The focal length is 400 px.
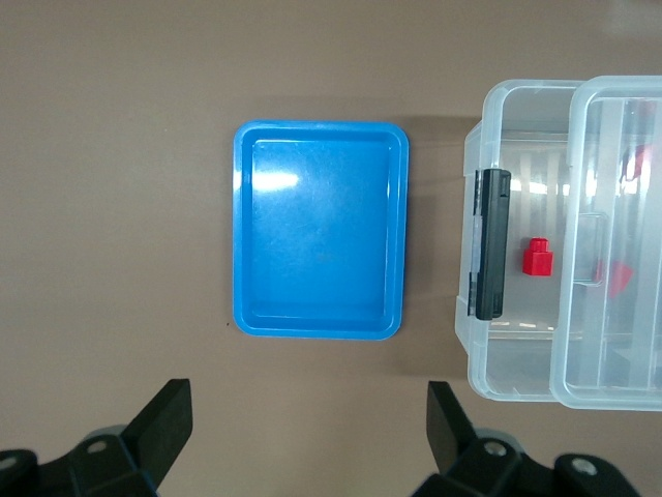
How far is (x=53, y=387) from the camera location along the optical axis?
679 millimetres

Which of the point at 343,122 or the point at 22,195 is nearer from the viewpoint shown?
the point at 343,122

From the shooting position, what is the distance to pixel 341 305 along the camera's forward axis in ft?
2.153

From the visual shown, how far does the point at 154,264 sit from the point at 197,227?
0.310ft

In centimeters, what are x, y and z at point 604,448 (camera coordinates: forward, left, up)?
(67.7, -46.0, -33.3)

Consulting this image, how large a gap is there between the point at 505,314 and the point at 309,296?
320 mm

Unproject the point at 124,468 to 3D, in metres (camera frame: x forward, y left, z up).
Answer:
(0.093, 0.049, -0.051)

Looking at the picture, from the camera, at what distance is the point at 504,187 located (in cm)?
46.6

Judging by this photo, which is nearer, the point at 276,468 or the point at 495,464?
the point at 495,464

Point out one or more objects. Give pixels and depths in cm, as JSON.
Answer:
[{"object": "handle", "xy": [491, 243], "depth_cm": 47.1}, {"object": "box", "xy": [478, 353], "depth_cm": 49.2}, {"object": "red block", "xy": [537, 258], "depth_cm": 60.5}, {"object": "blue tray", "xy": [322, 243], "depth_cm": 64.5}]

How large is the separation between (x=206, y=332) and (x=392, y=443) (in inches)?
14.45

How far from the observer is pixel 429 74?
616 millimetres

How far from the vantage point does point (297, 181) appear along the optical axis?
63.5 centimetres

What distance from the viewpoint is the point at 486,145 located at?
467 mm

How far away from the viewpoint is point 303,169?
24.90 inches

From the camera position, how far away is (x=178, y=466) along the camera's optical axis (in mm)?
691

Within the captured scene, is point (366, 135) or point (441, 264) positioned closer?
point (366, 135)

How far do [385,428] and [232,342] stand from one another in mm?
297
